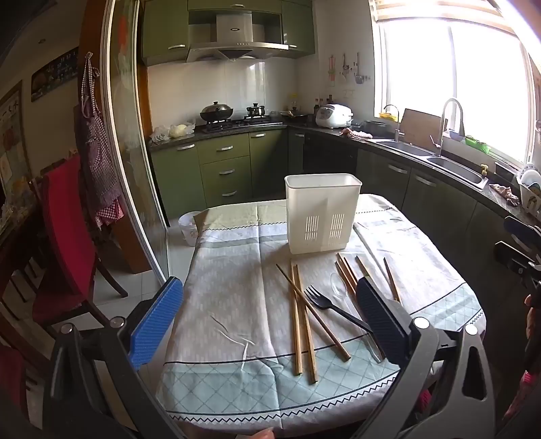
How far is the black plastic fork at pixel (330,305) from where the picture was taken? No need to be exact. Approximately 0.3m.
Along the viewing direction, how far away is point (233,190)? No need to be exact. Depth: 2.0m.
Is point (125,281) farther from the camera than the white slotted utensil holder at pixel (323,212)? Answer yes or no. Yes
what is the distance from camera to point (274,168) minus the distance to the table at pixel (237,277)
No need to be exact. That's about 1.6m.
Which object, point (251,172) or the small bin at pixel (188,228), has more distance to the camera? point (251,172)
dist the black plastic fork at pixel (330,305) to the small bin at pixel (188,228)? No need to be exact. That's roughly 1.4m.
